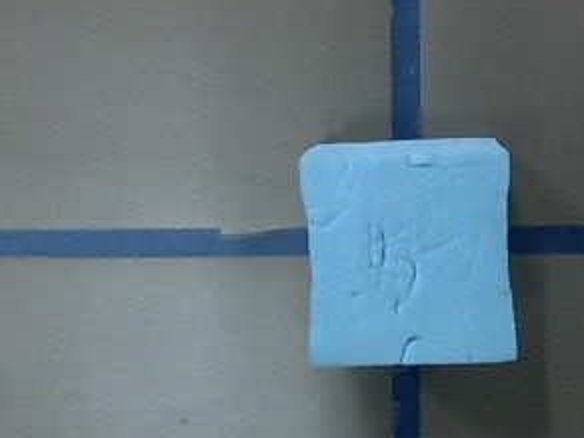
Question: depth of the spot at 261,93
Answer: The depth of the spot at 261,93 is 31.5 centimeters.

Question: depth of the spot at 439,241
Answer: The depth of the spot at 439,241 is 25.5 centimeters.

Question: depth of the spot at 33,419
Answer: The depth of the spot at 33,419 is 34.2 centimeters.

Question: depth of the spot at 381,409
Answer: The depth of the spot at 381,409 is 32.7 centimeters.

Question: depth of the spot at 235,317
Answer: The depth of the spot at 235,317 is 32.8 centimeters.

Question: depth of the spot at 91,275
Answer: The depth of the spot at 91,275 is 33.2 centimeters.

